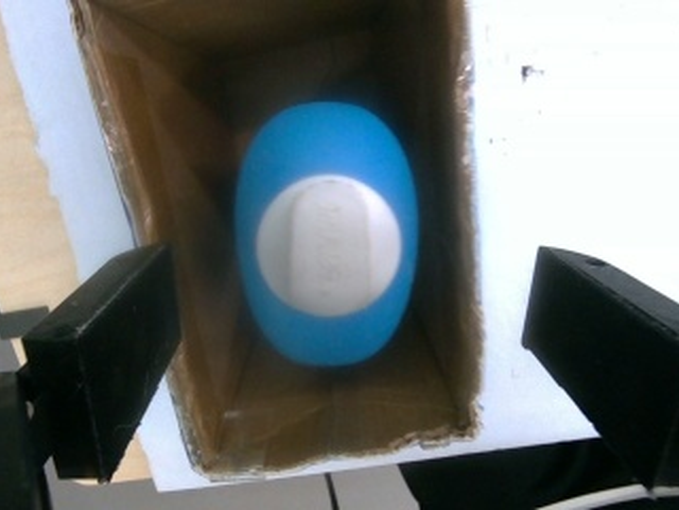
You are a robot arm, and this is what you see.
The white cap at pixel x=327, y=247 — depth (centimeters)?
10.7 cm.

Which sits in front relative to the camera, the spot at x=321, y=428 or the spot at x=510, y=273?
The spot at x=321, y=428.

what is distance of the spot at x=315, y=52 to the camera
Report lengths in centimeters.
26.8 cm.

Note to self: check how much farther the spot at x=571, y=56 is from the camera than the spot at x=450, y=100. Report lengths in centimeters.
15.0 cm.

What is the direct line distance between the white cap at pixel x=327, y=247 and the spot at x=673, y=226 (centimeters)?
29.1 cm.

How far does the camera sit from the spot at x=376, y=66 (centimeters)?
26.5 cm.

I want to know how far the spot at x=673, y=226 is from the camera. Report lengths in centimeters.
30.5 cm.

